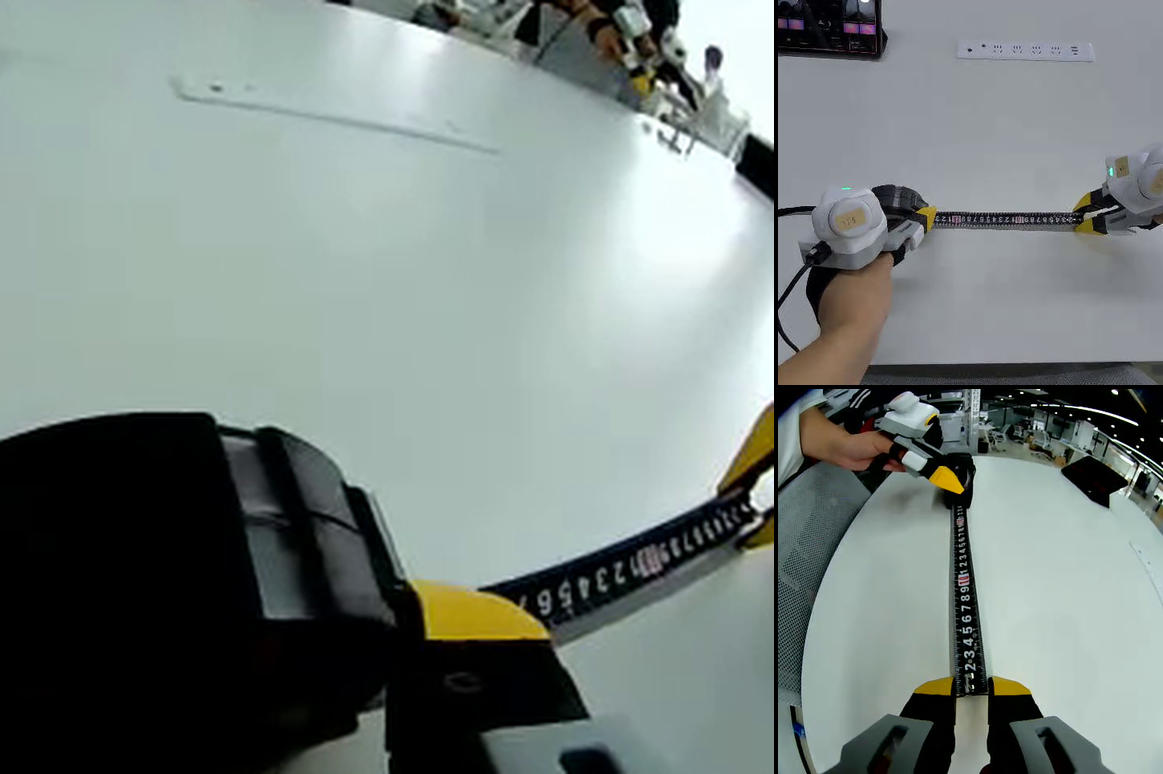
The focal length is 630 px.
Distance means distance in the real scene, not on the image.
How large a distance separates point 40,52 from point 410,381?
39.0cm

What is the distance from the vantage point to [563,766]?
0.224ft

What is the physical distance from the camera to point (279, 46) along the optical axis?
59.6 cm

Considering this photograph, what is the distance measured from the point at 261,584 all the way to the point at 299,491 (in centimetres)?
1.7

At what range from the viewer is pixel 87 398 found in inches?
7.17

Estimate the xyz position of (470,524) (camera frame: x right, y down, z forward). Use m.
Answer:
(0.031, 0.047, 0.215)

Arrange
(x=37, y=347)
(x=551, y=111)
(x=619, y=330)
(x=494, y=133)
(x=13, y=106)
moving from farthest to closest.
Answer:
(x=551, y=111) → (x=494, y=133) → (x=619, y=330) → (x=13, y=106) → (x=37, y=347)

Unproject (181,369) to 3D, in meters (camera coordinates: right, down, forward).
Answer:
(-0.071, -0.006, 0.209)

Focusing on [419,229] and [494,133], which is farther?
[494,133]

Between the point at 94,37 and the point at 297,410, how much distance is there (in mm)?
436

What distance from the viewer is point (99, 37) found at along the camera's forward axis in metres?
0.446

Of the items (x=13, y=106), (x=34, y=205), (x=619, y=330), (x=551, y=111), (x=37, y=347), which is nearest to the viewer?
(x=37, y=347)

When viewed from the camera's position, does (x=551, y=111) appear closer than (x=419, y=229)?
No

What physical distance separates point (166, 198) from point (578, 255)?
29.8 cm

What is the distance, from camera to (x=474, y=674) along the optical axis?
8.9cm

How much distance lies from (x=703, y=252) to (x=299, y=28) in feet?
1.842

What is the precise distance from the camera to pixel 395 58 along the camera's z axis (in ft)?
2.469

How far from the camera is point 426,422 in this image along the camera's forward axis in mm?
243

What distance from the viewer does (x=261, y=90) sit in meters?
0.457

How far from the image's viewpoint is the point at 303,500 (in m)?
0.085

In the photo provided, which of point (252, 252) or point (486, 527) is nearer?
point (486, 527)

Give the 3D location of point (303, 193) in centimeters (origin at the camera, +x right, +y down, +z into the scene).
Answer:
(-4.5, -11.0, 34.5)

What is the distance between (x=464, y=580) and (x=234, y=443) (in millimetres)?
133
